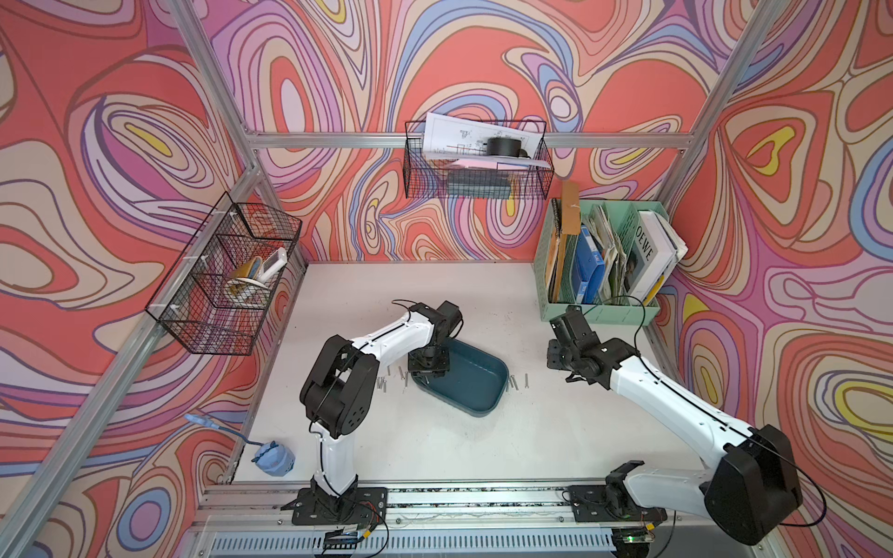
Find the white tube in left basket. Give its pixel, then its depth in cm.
(272, 265), 75.5 cm
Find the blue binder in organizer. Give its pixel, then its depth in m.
(589, 278), 0.955 m
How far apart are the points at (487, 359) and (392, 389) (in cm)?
27.0
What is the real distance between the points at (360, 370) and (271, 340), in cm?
71.6
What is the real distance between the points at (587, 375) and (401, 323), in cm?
34.4
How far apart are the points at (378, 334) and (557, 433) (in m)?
0.57
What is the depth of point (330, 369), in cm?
51.3
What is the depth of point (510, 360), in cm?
98.1
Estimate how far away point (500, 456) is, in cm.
82.0
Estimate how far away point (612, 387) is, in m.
0.57
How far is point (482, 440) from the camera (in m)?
0.84
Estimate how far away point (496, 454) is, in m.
0.82
